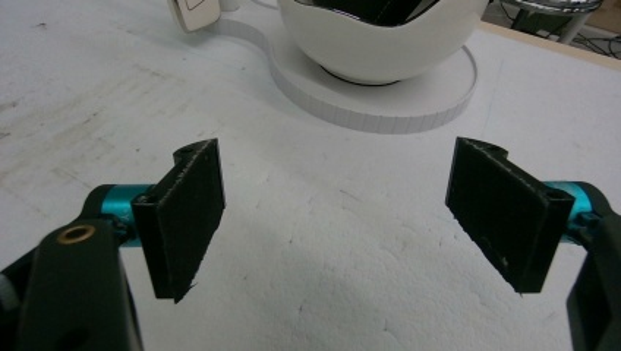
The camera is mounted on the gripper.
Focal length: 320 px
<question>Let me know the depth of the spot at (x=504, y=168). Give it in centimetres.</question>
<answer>8.3 centimetres.</answer>
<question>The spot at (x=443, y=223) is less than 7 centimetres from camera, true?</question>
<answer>No.</answer>
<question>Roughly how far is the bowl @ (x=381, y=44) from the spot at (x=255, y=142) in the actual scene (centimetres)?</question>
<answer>9.4 centimetres.</answer>
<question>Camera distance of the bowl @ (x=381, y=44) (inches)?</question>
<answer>6.9 inches.</answer>
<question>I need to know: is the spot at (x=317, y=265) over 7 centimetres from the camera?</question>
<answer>Yes.</answer>
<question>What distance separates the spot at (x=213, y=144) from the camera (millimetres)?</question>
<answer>104 millimetres.</answer>
